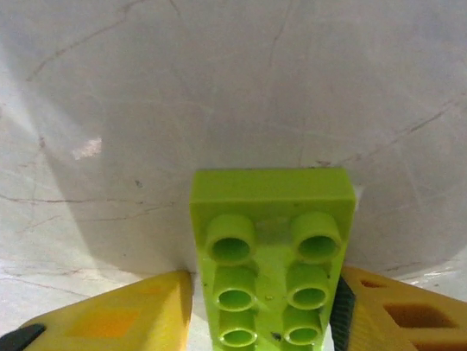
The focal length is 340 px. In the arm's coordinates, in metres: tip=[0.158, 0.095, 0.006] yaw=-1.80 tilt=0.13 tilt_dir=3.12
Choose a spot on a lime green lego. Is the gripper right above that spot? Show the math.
Lime green lego: pixel (271, 243)
Going straight down, the gripper lands at: (259, 286)
Gap right in the image ≈ 0.003 m
Gap up in the image ≈ 0.027 m
Image right, in the arm's axes = (cos(yaw), sin(yaw)) = (cos(-1.80), sin(-1.80)) = (-0.227, -0.974)
Image up, in the arm's axes = (-sin(yaw), cos(yaw)) = (0.974, -0.227)
Move = gap right · image right + gap up · image up = 0.003 · (-0.227, -0.974) + 0.027 · (0.974, -0.227) = (0.026, -0.009) m
Target = tip + move = (0.158, 0.095) + (0.026, -0.009) = (0.184, 0.086) m
Length of the move = √(0.026² + (-0.009)²) = 0.028 m
Lined up (within 0.02 m)? 0.028 ≥ 0.02, so no
